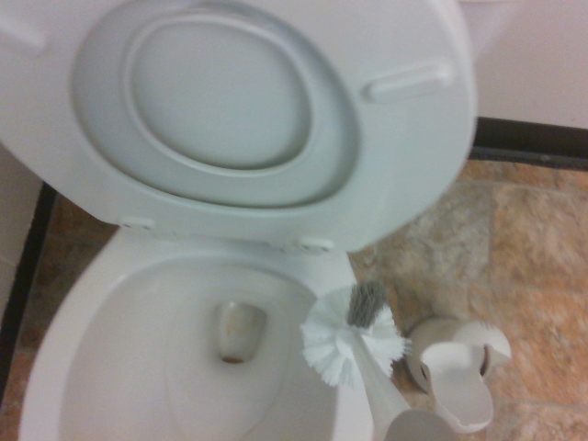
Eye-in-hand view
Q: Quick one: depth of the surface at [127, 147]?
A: ~46.0 cm
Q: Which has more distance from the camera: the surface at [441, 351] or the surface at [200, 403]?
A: the surface at [441, 351]
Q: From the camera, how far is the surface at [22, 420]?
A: ~55.2 cm
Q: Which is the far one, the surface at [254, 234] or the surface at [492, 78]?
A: the surface at [492, 78]
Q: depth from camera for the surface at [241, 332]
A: ~84.0 cm
